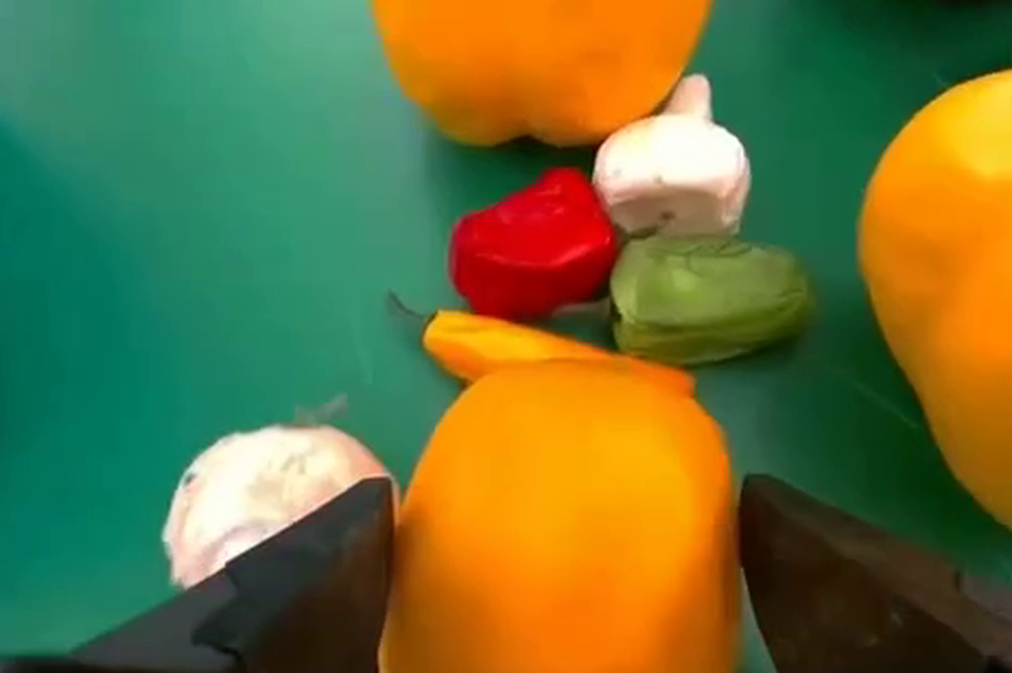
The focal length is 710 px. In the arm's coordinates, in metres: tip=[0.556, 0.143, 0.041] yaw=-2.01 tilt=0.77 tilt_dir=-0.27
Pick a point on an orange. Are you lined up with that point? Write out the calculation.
Orange: at (560, 647)
Going straight down, the gripper lands at: (568, 510)
Gap right in the image: about 0.000 m
Gap up in the image: about -0.020 m
Image right, in the arm's axes = (cos(yaw), sin(yaw)) = (cos(-2.01), sin(-2.01)) = (-0.425, -0.905)
Image up, in the arm's axes = (-sin(yaw), cos(yaw)) = (0.905, -0.425)
Move = gap right * image right + gap up * image up = 0.000 * (-0.425, -0.905) + (-0.020) * (0.905, -0.425) = (-0.018, 0.009) m
Target = tip + move = (0.556, 0.143) + (-0.018, 0.009) = (0.538, 0.152) m
Length of the move = sqrt((-0.018)^2 + 0.009^2) = 0.02012 m
Lined up (within 0.02 m)? 0.02012 >= 0.02, so no
